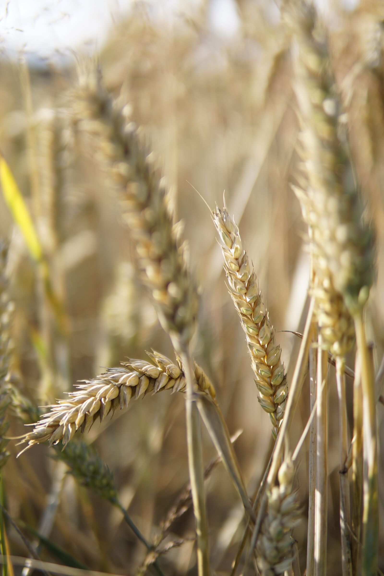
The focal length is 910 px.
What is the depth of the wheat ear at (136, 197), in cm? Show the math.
Opposite edges: (89, 74), (194, 331)
True span ≈ 8.4 cm
Span in the image = √((194 − 89)² + (331 − 74)²) = 278 px
Depth = focal length × true span ÷ span in the image = 910 × 8.4 ÷ 278 = 27.5 cm
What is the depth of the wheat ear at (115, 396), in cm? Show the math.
Opposite edges: (20, 438), (210, 381)
True span ≈ 6.8 cm
Span in the image = √((210 − 20)² + (438 − 381)²) = 198 px
Depth = focal length × true span ÷ span in the image = 910 × 6.8 ÷ 198 = 31.3 cm
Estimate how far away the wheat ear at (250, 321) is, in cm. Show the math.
Opposite edges: (217, 206), (278, 431)
True span ≈ 8.2 cm
Span in the image = √((278 − 217)² + (431 − 206)²) = 233 px
Depth = focal length × true span ÷ span in the image = 910 × 8.2 ÷ 233 = 32.0 cm
